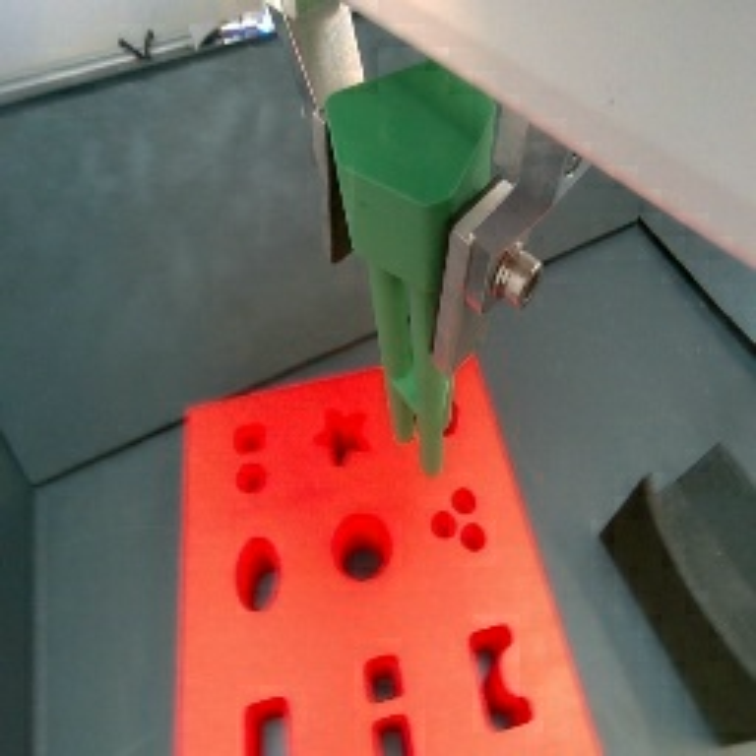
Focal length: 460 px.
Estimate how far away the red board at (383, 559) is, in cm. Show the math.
True size ~ 23.3 cm
Opposite edges: (184, 559), (538, 559)
Size in pixels = 538 - 184 = 354 px
Distance from the camera = focal length * true size / size in pixels = 460 * 23.3 / 354 = 30.3 cm
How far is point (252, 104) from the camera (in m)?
0.386
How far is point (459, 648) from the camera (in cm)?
27.8
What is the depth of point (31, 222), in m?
0.353
